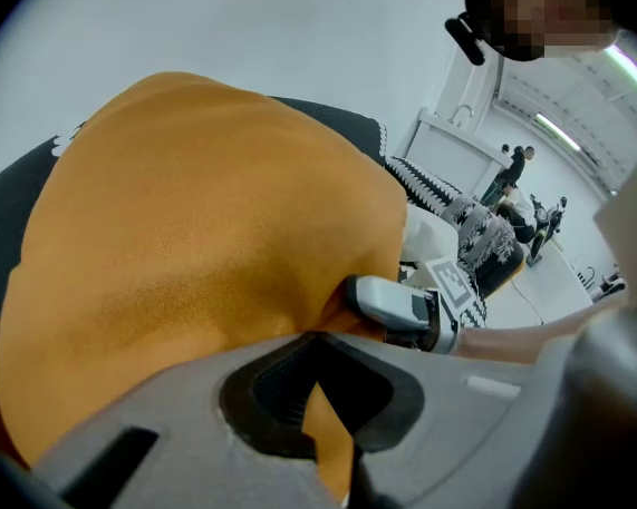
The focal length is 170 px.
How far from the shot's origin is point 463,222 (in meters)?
0.41

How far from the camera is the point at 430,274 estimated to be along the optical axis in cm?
15.5

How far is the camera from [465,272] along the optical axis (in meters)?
0.42

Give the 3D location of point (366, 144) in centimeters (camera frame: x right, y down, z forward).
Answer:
(14.3, -32.7, 43.5)

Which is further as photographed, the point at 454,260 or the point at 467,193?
the point at 467,193

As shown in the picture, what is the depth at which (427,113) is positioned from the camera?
60.9 centimetres

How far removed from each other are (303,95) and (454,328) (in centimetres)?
48.9

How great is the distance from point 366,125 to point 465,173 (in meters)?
0.64

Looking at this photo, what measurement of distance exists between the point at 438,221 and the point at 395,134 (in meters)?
0.53

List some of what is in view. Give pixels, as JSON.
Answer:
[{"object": "orange pillow", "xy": [204, 226]}]

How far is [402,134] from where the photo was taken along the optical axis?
670mm

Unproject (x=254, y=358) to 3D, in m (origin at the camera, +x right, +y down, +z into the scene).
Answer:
(-0.032, 0.052, 0.074)

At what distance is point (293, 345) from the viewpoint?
0.09 m

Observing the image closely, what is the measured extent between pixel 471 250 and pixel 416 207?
0.766 ft

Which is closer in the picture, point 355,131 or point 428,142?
point 355,131

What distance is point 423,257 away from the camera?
1.141 ft

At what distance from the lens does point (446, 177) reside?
0.72 m
